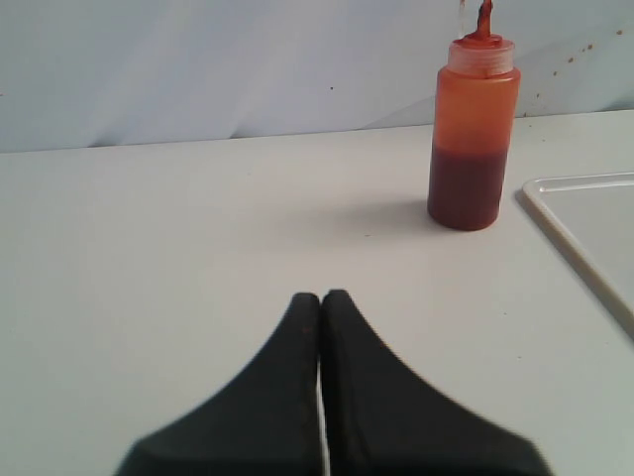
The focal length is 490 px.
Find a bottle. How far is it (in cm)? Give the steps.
Pixel: (474, 139)
Edge pixels: (435, 109), (512, 120)
Apparent size = √((512 - 435)² + (120 - 109)²) = 78 px
Physical size ≈ 6.4 cm
Distance = focal length · physical size / apparent size = 490 · 6.4 / 78 = 40.2 cm
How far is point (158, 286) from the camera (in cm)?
41.3
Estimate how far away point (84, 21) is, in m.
0.583
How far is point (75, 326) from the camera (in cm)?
37.9
